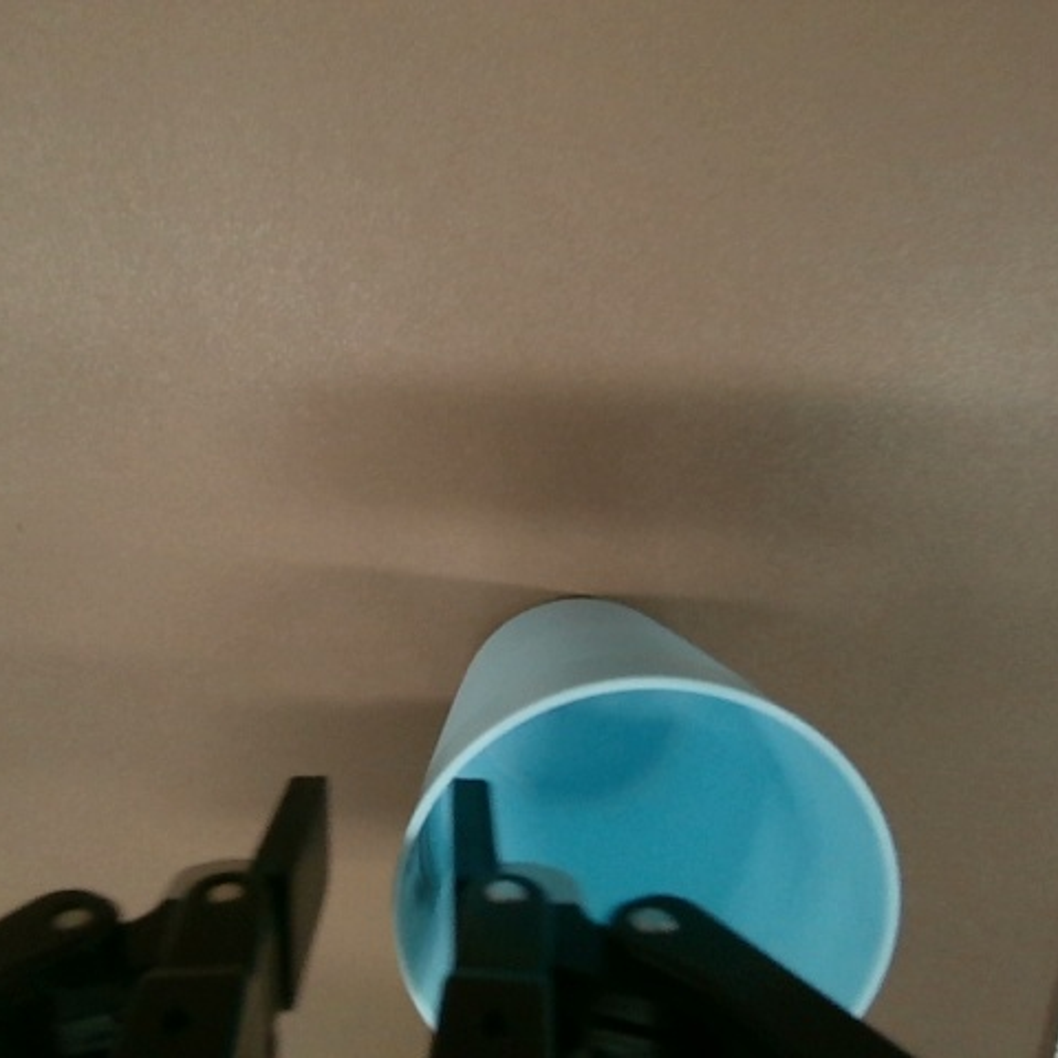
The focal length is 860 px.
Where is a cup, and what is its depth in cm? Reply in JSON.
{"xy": [644, 776], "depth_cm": 20.6}
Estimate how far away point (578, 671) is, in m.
0.133
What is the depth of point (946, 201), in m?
0.185
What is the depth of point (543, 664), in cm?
14.4
